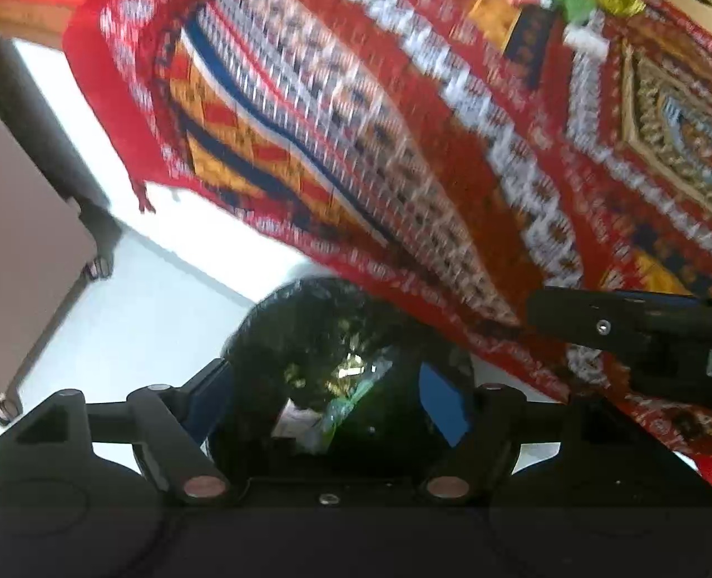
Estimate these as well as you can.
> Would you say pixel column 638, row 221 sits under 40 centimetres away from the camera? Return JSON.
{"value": true}
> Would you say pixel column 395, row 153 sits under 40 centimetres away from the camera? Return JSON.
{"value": true}
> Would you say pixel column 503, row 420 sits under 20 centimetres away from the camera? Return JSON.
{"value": true}
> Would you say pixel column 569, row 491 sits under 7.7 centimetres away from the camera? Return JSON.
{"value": true}
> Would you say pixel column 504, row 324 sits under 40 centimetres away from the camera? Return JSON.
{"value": true}
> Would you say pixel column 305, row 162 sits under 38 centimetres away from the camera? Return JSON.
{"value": true}
